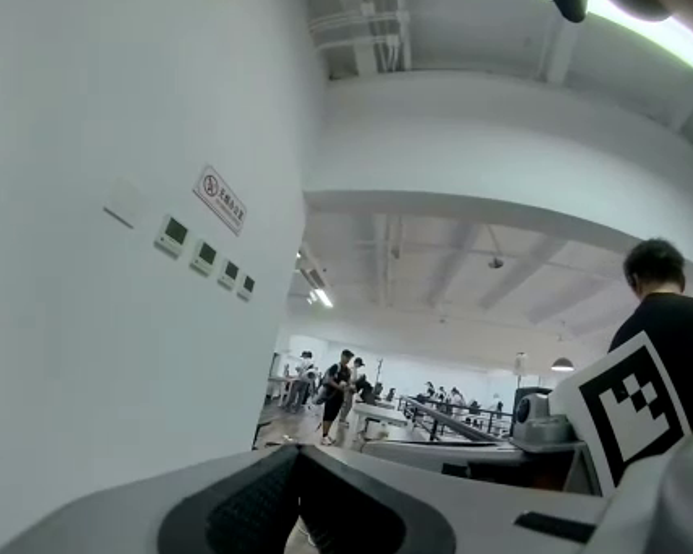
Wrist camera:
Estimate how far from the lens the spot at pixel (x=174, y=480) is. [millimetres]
About 50 millimetres
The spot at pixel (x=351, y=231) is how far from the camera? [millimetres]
About 3852 millimetres
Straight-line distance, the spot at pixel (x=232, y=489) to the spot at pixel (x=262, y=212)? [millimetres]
About 1063 millimetres
